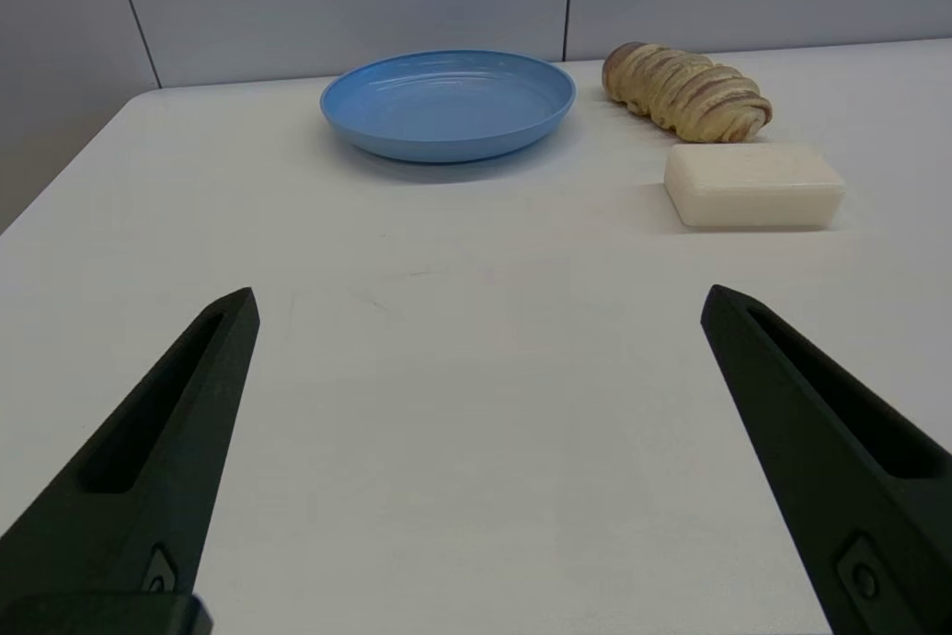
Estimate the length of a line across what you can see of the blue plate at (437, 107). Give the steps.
Actual size ≈ 19.6 cm
Edges: (323, 112), (572, 100)
Size in the image = √((572 − 323)² + (112 − 100)²) = 249 px
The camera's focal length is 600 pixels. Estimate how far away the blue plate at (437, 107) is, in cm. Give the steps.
Distance = focal length × actual size ÷ size in the image = 600 × 19.6 ÷ 249 = 47.2 cm
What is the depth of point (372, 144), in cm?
42.1
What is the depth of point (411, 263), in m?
0.341
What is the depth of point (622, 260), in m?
0.332
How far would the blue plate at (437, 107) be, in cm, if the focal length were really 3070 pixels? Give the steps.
Distance = focal length × actual size ÷ size in the image = 3070 × 19.6 ÷ 249 = 241.7 cm
